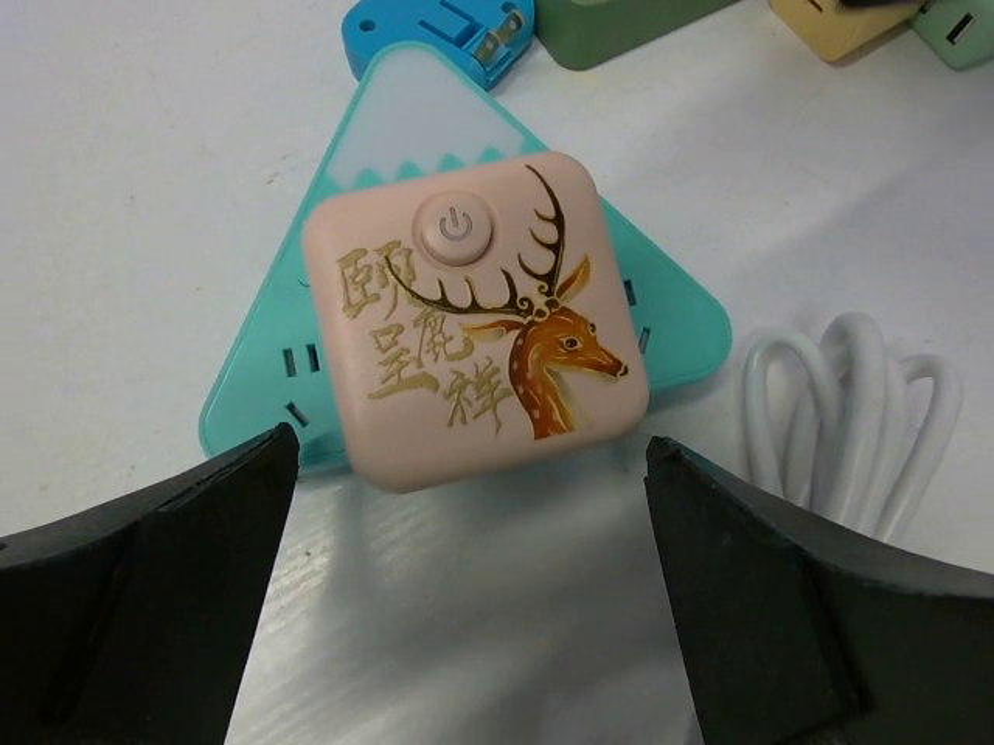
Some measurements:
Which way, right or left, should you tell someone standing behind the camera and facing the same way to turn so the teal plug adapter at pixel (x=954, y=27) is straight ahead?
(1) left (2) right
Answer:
2
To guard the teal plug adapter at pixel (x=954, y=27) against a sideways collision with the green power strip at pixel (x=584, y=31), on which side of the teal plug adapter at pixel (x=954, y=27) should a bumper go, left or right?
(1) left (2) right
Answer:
1
